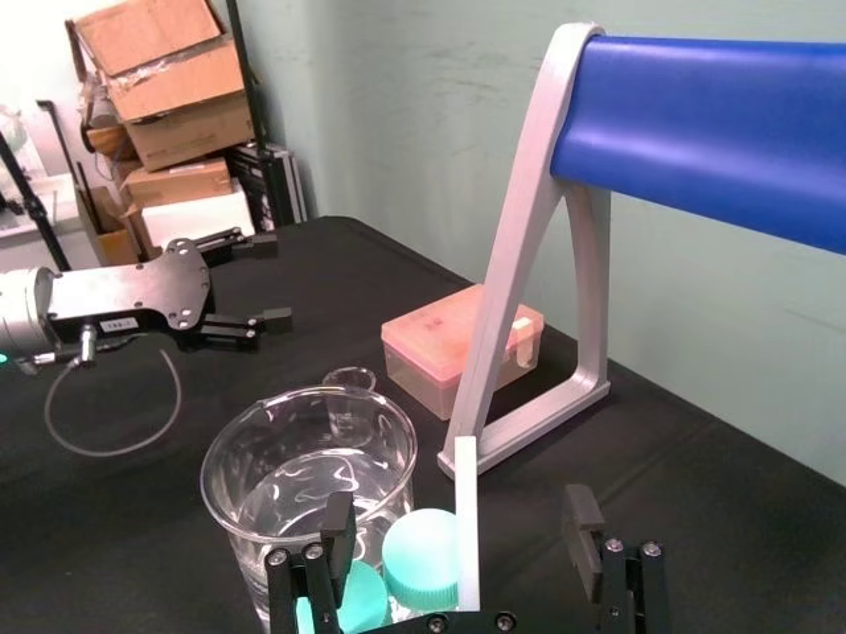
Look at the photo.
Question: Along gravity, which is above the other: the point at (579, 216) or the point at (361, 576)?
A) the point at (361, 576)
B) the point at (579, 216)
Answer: B

